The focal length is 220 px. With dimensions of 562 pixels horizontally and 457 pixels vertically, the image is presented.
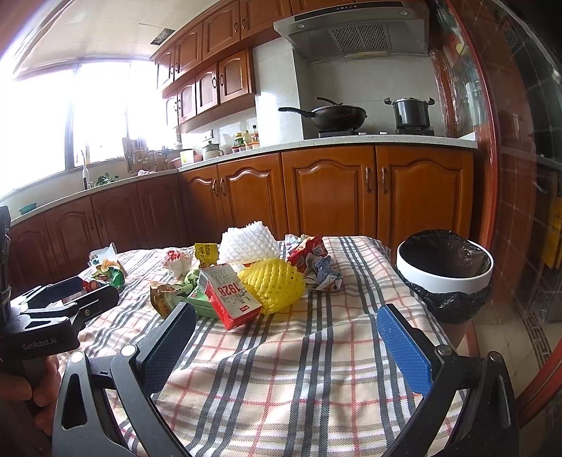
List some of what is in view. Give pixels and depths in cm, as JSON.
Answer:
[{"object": "black liner", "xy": [444, 266], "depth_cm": 37.3}, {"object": "red carton", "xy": [230, 293], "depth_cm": 24.8}]

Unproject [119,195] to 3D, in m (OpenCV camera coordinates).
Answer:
(-1.010, -0.271, 1.018)

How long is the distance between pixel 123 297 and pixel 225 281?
250 mm

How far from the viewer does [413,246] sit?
38.0 centimetres

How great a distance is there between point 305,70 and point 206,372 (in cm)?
158.2

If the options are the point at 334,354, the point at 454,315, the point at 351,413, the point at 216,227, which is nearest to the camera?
the point at 351,413

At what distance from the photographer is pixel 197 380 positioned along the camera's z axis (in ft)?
0.511

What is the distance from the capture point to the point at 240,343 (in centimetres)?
21.8

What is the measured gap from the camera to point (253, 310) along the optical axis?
0.243 m

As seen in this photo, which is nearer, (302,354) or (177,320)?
(177,320)

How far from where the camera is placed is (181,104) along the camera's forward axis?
148.7cm

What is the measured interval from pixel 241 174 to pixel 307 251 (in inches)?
35.42

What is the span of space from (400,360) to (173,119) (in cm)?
221.4

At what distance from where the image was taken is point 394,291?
10.30 inches

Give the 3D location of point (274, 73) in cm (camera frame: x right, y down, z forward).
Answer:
(-7.0, -106.1, 107.7)

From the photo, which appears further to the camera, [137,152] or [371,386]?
[137,152]

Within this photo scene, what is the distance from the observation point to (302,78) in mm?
1079

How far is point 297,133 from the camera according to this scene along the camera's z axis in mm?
1159
